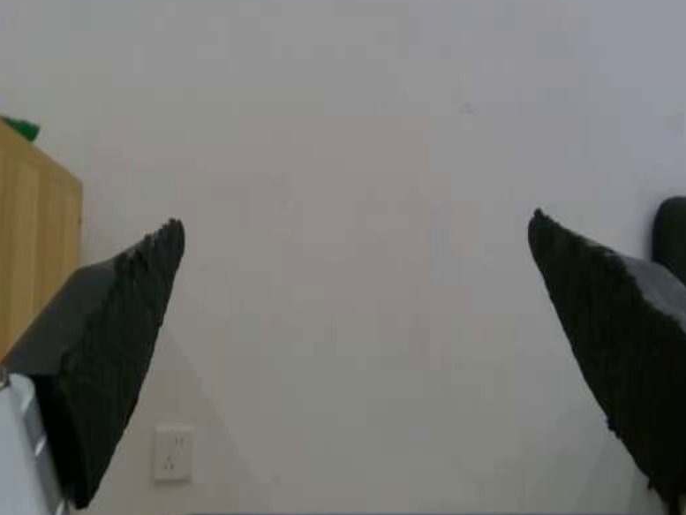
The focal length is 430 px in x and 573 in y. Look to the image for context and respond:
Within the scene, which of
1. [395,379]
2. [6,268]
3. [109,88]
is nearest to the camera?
[6,268]

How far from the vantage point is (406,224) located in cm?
111.5

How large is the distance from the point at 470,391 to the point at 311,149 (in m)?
0.63

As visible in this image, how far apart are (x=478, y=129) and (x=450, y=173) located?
12.4 cm

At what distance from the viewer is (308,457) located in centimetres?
105.8

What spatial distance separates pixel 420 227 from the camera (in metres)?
1.12

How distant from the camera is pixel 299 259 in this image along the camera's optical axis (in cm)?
105.0

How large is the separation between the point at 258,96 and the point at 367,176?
12.10 inches

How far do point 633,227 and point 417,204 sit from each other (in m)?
0.68

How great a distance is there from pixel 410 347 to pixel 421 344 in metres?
0.03

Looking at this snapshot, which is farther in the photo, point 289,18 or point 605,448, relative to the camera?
point 605,448

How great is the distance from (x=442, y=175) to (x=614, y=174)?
0.55 m

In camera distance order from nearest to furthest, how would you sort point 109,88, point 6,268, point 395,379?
point 6,268, point 109,88, point 395,379

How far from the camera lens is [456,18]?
1.14m

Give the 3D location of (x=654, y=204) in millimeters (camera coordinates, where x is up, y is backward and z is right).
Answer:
(120, -1303, 929)

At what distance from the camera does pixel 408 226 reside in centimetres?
111.6

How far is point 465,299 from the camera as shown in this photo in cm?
115.6

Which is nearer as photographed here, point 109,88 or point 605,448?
point 109,88

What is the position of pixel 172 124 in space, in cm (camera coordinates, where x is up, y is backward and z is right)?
(23.1, -96.5, -39.3)

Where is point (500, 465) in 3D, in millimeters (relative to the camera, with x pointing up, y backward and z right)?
(-414, -1169, 418)

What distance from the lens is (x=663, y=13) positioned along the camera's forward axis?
1306mm

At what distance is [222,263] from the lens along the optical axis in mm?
1006
